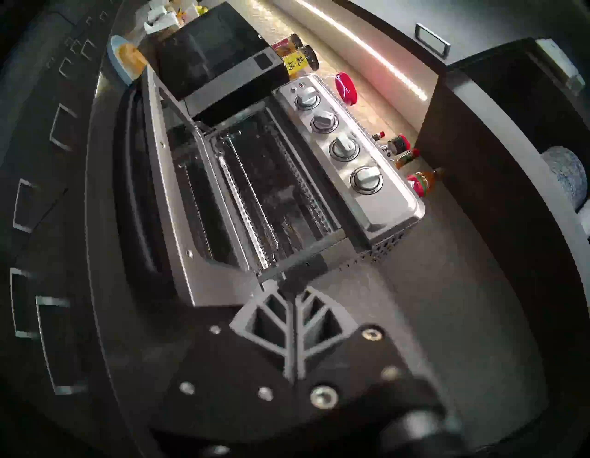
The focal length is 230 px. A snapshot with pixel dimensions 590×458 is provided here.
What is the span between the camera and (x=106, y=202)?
0.224 meters

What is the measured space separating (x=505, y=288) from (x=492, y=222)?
0.213 m

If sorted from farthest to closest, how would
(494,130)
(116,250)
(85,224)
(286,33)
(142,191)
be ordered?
(286,33)
(494,130)
(142,191)
(116,250)
(85,224)

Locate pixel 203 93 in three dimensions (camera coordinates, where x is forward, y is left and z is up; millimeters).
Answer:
(501, 211, 308)

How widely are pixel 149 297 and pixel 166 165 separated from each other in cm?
14.5

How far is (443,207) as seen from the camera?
26.09 inches

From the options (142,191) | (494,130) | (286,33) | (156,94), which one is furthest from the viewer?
(286,33)

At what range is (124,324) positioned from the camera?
17.5 cm

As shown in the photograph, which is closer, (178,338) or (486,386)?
(178,338)

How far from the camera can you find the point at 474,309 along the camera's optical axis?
0.562 m

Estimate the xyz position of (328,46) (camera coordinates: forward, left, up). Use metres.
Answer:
(0.980, -0.177, 0.849)

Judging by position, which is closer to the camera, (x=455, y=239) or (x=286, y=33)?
(x=455, y=239)

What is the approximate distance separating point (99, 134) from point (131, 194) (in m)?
0.116

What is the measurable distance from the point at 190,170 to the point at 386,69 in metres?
0.713

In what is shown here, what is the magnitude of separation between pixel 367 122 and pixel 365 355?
90.0 centimetres

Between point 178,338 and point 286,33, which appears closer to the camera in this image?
point 178,338

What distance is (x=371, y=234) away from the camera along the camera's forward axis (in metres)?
0.330

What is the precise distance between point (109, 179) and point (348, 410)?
1.049ft

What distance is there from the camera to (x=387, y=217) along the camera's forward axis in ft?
1.068

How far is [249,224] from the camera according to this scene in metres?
0.470

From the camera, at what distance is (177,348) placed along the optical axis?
21.5cm

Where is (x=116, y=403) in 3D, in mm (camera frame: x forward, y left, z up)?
(125, 129, -133)

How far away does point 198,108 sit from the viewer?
0.489 meters
